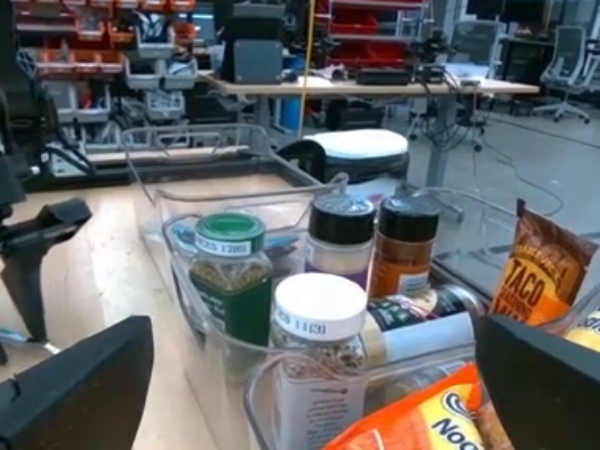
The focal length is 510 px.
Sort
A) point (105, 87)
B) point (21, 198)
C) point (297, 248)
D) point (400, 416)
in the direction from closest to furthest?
point (400, 416) → point (21, 198) → point (297, 248) → point (105, 87)

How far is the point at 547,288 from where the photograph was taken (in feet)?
1.05

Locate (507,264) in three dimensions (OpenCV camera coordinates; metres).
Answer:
(0.145, 0.028, 0.368)

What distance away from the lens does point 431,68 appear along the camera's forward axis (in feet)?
9.38

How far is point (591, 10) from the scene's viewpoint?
5.32m

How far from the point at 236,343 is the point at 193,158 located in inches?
23.67

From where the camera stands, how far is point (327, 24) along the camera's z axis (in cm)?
366.1

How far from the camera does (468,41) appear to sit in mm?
3927

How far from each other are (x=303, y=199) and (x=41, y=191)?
1.438 ft

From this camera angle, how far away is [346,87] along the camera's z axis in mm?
2493

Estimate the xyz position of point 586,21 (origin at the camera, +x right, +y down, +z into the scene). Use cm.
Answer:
(281.5, -200.8, 530.8)

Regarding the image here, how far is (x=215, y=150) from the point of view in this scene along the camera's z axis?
84.4 cm

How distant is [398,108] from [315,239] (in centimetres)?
487.0

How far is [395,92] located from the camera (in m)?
2.57

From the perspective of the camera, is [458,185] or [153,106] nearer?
[153,106]

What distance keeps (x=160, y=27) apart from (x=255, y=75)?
455 millimetres

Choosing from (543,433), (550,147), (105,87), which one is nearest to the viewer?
(543,433)

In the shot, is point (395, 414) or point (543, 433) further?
point (395, 414)

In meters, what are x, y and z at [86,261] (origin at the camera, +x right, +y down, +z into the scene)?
(-0.216, 0.036, 0.499)

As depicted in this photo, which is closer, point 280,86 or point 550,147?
point 280,86

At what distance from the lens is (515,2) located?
528.3 cm

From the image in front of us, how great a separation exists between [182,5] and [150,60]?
0.27m

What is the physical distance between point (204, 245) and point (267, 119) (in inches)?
108.09
